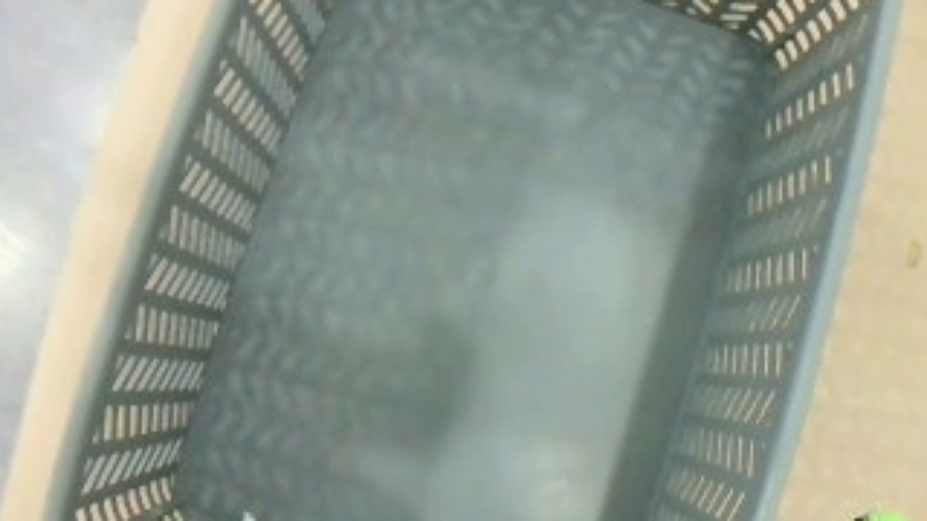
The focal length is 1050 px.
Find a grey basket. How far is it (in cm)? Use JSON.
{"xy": [325, 299], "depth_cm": 44.5}
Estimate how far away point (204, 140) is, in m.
0.354
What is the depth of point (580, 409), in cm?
44.6
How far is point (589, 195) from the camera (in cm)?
45.8
